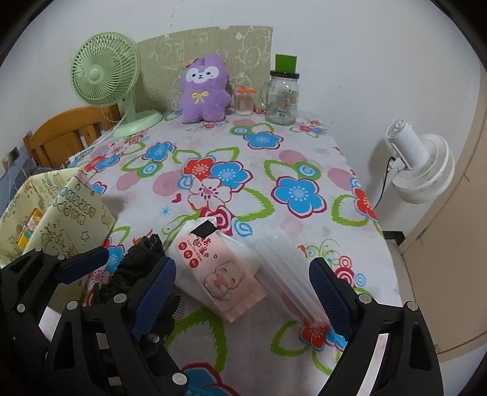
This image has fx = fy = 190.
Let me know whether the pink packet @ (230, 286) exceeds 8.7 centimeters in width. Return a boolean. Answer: False
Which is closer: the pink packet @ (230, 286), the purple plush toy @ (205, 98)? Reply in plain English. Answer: The pink packet, by the look of it.
